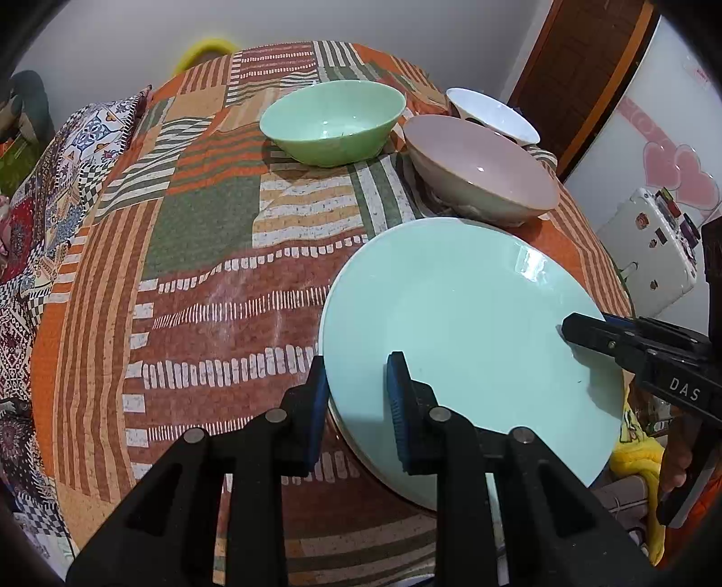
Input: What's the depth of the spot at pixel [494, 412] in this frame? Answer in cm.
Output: approximately 12.2 cm
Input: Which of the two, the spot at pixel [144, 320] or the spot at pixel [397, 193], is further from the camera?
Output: the spot at pixel [397, 193]
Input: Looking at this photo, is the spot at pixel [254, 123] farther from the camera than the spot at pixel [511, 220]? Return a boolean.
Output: true
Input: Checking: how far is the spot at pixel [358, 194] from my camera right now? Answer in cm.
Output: approximately 21.3 cm
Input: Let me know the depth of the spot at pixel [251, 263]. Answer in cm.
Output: approximately 18.5 cm
